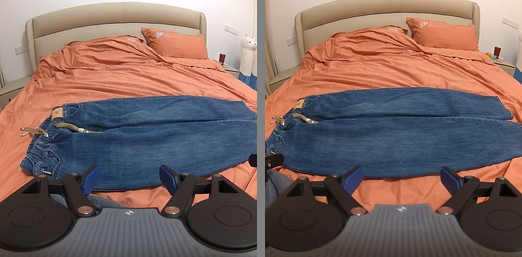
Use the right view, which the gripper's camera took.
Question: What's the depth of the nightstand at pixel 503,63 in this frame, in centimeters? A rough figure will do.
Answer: 118 cm

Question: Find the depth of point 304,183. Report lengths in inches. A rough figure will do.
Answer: 3 in

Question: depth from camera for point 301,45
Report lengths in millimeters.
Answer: 1157 mm

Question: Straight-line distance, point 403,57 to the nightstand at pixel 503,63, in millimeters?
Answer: 1216 mm

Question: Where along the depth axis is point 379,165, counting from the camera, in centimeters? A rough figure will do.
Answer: 34 cm

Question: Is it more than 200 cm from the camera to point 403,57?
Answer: No

